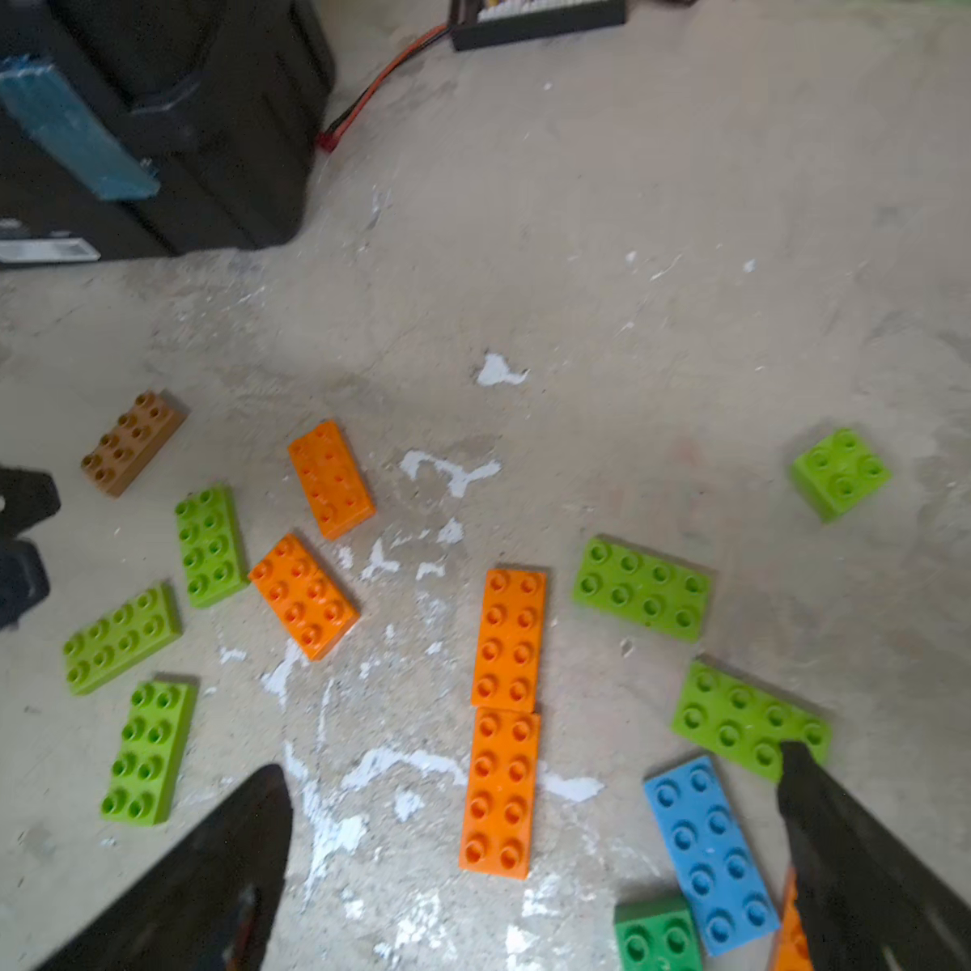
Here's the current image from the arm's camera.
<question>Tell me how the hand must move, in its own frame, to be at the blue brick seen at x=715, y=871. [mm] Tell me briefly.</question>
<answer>You'd move 77mm right, 152mm down and 76mm forward.</answer>
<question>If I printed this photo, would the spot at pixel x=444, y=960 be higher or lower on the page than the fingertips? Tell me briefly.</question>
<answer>In the photo, the spot at pixel x=444, y=960 appears lower than the fingertips.</answer>
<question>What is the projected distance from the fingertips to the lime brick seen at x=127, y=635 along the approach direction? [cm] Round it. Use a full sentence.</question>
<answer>Along where the gripper points, the separation between its tips and the lime brick seen at x=127, y=635 is 18cm.</answer>
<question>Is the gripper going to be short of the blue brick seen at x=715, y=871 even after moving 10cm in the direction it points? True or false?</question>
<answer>false</answer>
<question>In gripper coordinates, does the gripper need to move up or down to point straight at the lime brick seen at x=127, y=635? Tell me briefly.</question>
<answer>Go down.</answer>
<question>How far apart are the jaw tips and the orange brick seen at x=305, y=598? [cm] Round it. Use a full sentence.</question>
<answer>Right now, the orange brick seen at x=305, y=598 is 24cm from the gripper tips.</answer>
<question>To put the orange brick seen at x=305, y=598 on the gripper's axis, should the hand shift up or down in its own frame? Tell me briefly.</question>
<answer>Move down.</answer>
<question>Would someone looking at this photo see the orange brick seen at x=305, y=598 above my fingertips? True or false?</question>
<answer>True.</answer>
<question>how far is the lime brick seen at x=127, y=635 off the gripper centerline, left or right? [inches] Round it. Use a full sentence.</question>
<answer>The side-to-side move that centers the gripper on the lime brick seen at x=127, y=635 is 9in left.</answer>
